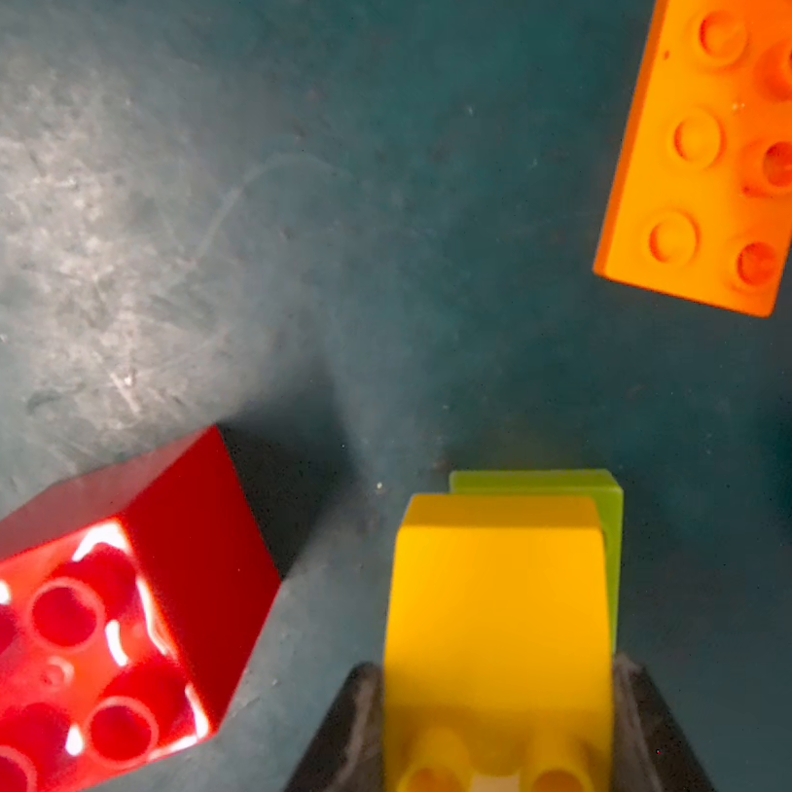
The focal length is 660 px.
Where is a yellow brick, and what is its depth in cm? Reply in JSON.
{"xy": [500, 686], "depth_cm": 9.1}
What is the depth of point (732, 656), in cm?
14.1
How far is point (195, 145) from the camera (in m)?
0.12
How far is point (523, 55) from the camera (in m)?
0.12
